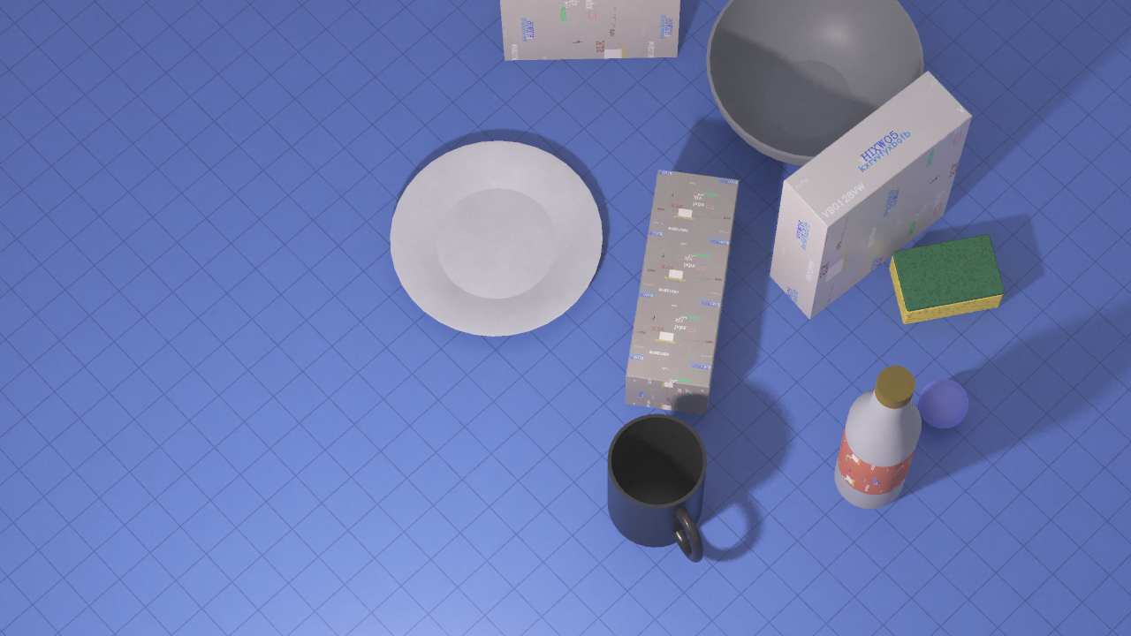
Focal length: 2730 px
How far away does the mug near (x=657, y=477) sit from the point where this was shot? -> 2.34 m
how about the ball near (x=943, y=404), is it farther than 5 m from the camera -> nope
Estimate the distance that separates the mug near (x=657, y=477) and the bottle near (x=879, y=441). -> 0.23 m
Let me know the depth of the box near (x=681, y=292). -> 2.33 m
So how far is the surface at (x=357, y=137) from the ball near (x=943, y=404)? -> 0.58 m
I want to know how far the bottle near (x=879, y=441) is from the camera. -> 2.19 m
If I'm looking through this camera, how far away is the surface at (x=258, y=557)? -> 2.32 m
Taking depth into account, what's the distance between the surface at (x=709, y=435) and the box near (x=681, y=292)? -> 0.13 m
